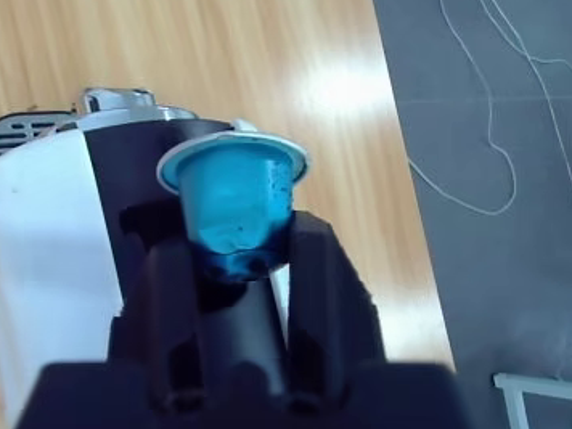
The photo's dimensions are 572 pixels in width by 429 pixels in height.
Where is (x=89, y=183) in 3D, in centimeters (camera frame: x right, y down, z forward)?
(-5.4, -0.8, 12.8)

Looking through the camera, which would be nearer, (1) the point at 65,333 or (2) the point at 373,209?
(1) the point at 65,333

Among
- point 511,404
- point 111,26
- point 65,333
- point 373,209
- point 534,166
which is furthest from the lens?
point 534,166

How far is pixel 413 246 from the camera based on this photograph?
520 millimetres

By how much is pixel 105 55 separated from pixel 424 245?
0.366 metres

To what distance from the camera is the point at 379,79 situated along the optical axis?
1.756 ft

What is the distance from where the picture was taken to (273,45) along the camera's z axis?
460 millimetres

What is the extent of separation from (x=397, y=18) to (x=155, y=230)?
1.910 meters

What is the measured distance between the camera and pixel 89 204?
0.419 ft

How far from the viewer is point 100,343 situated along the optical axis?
0.125 m

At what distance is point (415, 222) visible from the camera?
1.731 ft

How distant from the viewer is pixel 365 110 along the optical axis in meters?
0.515

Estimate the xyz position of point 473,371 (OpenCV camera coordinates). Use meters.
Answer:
(0.672, 0.569, 1.743)

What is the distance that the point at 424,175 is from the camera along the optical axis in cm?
177.8

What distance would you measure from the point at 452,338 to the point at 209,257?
5.787ft

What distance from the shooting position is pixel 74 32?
0.352 metres

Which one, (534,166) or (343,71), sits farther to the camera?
(534,166)

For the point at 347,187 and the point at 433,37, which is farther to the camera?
the point at 433,37

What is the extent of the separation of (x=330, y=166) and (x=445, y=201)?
4.770 feet

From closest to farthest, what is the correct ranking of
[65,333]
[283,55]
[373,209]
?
[65,333]
[283,55]
[373,209]

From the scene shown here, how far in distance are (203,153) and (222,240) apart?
2.1 cm

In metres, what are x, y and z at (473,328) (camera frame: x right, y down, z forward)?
(0.682, 0.420, 1.785)

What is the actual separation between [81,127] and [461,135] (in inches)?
77.76
